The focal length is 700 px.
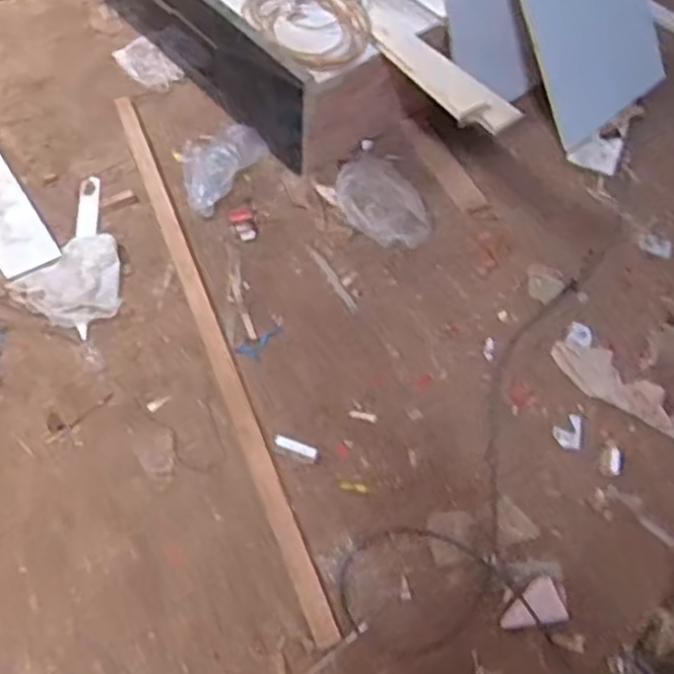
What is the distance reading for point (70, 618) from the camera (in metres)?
1.416

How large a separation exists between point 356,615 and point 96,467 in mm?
672

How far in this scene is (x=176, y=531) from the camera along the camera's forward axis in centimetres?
154.1

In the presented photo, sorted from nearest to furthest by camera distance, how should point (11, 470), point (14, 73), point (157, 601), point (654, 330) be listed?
point (157, 601), point (11, 470), point (654, 330), point (14, 73)

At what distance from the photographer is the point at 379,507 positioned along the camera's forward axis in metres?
1.578

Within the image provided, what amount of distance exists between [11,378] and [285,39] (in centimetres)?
123.1

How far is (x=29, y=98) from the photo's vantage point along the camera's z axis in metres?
2.270

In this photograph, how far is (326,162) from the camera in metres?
2.103

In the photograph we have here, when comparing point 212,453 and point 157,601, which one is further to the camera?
point 212,453

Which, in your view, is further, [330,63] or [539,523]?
[330,63]

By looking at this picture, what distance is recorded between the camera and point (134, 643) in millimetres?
1398

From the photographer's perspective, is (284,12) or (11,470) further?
(284,12)

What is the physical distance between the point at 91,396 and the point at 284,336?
50.0 cm

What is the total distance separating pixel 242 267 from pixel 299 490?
0.665 metres

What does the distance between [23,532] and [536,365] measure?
1.271 metres

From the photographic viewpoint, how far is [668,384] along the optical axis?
1.838m

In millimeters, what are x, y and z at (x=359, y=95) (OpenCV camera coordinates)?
(67, -706, 2053)

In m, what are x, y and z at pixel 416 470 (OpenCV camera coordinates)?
(0.186, 0.311, 1.635)

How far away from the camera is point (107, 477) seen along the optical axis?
1.593 meters

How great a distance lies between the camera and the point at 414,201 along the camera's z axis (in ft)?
6.545

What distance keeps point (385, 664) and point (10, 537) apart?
2.745 ft

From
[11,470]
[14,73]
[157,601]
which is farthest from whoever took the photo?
[14,73]

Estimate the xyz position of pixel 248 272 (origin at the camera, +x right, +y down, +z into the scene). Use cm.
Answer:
(-24.4, -17.7, 192.6)
